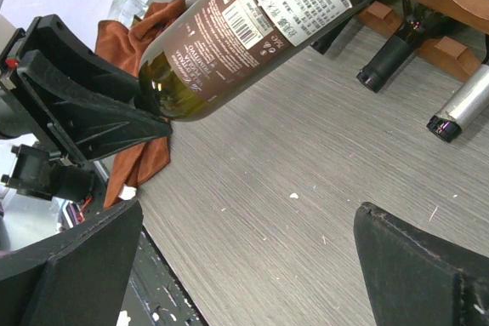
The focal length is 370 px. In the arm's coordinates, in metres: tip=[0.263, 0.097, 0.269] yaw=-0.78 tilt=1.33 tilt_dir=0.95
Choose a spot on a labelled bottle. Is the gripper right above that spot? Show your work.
Labelled bottle: at (428, 26)
Where the gripper would land: (393, 274)
Offset right in the picture ≈ 0.080 m
Offset up in the picture ≈ 0.222 m
Picture right, in the arm's axes = (cos(yaw), sin(yaw)) = (cos(-0.78), sin(-0.78)) = (0.711, -0.703)
Picture up, in the arm's axes = (-sin(yaw), cos(yaw)) = (0.703, 0.711)
Move = offset right × picture right + offset up × picture up = 0.080 × (0.711, -0.703) + 0.222 × (0.703, 0.711) = (0.213, 0.102) m
Target = tip + move = (0.263, 0.097) + (0.213, 0.102) = (0.476, 0.199) m
Length of the move = √(0.213² + 0.102²) = 0.236 m
Lined up (within 0.02 m)? 0.236 ≥ 0.02, so no
